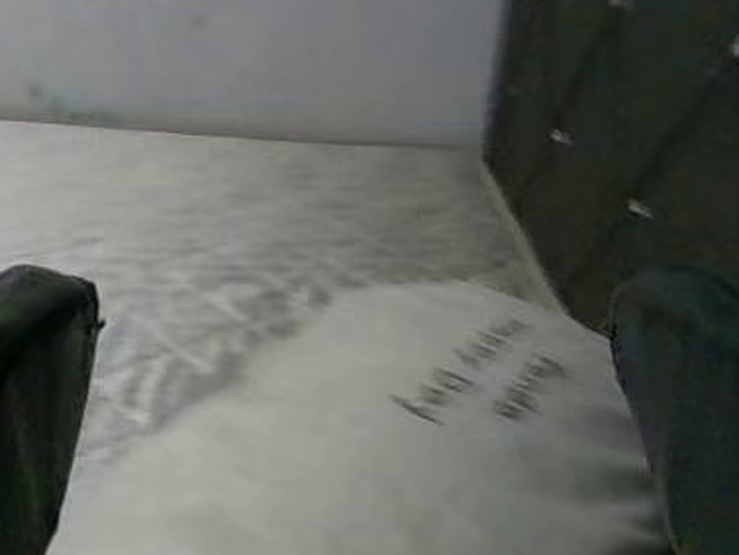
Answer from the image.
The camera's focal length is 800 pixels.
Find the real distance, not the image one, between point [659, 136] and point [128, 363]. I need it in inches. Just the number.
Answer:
20.9
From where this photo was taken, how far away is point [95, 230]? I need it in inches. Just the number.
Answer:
39.9
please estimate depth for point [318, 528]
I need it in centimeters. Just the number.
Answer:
38.2
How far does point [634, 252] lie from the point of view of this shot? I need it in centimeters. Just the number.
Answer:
75.6
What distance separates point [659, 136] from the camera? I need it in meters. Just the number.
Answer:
0.717
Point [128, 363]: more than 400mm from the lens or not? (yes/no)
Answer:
yes
